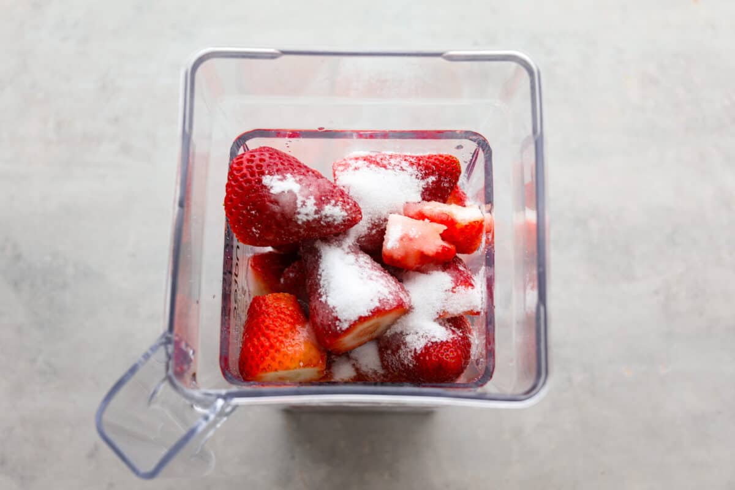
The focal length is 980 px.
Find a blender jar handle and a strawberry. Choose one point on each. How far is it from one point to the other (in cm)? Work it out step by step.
Blender jar handle: pixel (158, 419), depth ≈ 41.6 cm
Strawberry: pixel (283, 201), depth ≈ 41.9 cm
Offset across the image ≈ 10.7 cm
Depth offset = 41.9 - 41.6 = 0.3 cm
Total distance = √(offset across the image² + depth offset²) = √(10.7² + 0.3²) = 10.7 cm
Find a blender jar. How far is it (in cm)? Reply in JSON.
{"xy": [320, 136], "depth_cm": 47.9}
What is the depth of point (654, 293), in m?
0.570
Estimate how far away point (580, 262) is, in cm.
56.9
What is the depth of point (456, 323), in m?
0.441
